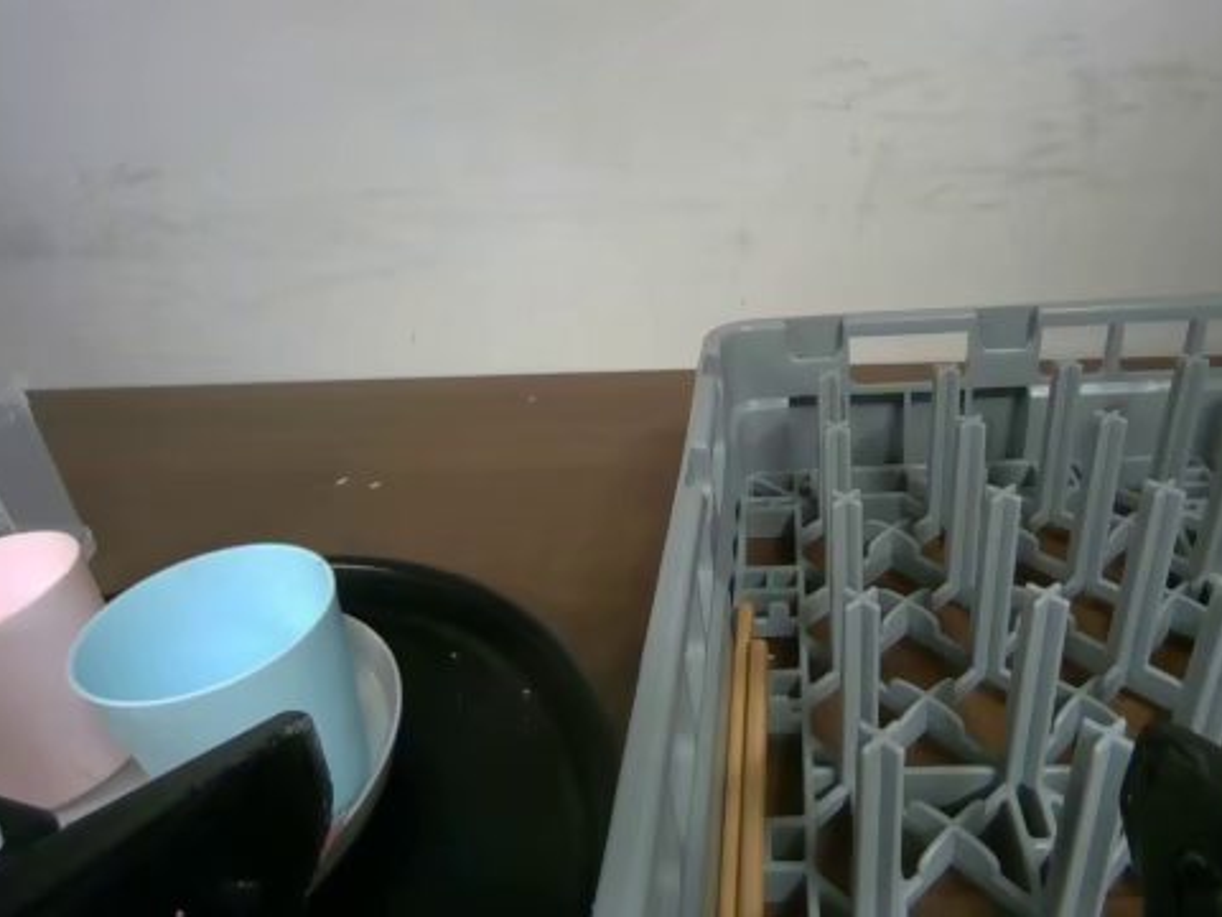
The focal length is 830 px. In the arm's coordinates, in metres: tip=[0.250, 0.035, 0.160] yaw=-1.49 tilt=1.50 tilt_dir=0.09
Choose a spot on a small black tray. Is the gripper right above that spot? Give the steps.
Small black tray: at (484, 831)
Spot straight below the gripper: below the picture
Gap right in the picture ~ -0.094 m
Gap up in the picture ~ 0.122 m
Picture right, in the arm's axes = (cos(yaw), sin(yaw)) = (cos(-1.49), sin(-1.49)) = (0.081, -0.997)
Picture up, in the arm's axes = (-sin(yaw), cos(yaw)) = (0.997, 0.081)
Move = gap right * picture right + gap up * picture up = -0.094 * (0.081, -0.997) + 0.122 * (0.997, 0.081) = (0.114, 0.104) m
Goal = tip + move = (0.250, 0.035) + (0.114, 0.104) = (0.364, 0.139) m
Length of the move = sqrt(0.114**2 + 0.104**2) = 0.154 m
Lined up (within 0.02 m)? 0.154 >= 0.02, so no
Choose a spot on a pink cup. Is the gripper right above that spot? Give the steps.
Pink cup: at (11, 737)
Spot straight below the gripper: below the picture
Gap right in the picture ~ -0.247 m
Gap up in the picture ~ 0.127 m
Picture right, in the arm's axes = (cos(yaw), sin(yaw)) = (cos(-1.49), sin(-1.49)) = (0.081, -0.997)
Picture up, in the arm's axes = (-sin(yaw), cos(yaw)) = (0.997, 0.081)
Move = gap right * picture right + gap up * picture up = -0.247 * (0.081, -0.997) + 0.127 * (0.997, 0.081) = (0.107, 0.257) m
Goal = tip + move = (0.250, 0.035) + (0.107, 0.257) = (0.357, 0.292) m
Length of the move = sqrt(0.107**2 + 0.257**2) = 0.278 m
Lined up (within 0.02 m)? 0.278 >= 0.02, so no
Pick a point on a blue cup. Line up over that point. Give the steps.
Blue cup: at (207, 653)
Spot straight below the gripper: below the picture
Gap right in the picture ~ -0.185 m
Gap up in the picture ~ 0.148 m
Picture right, in the arm's axes = (cos(yaw), sin(yaw)) = (cos(-1.49), sin(-1.49)) = (0.081, -0.997)
Picture up, in the arm's axes = (-sin(yaw), cos(yaw)) = (0.997, 0.081)
Move = gap right * picture right + gap up * picture up = -0.185 * (0.081, -0.997) + 0.148 * (0.997, 0.081) = (0.133, 0.196) m
Goal = tip + move = (0.250, 0.035) + (0.133, 0.196) = (0.383, 0.231) m
Length of the move = sqrt(0.133**2 + 0.196**2) = 0.237 m
Lined up to begin with (within 0.02 m)? 0.237 >= 0.02, so no
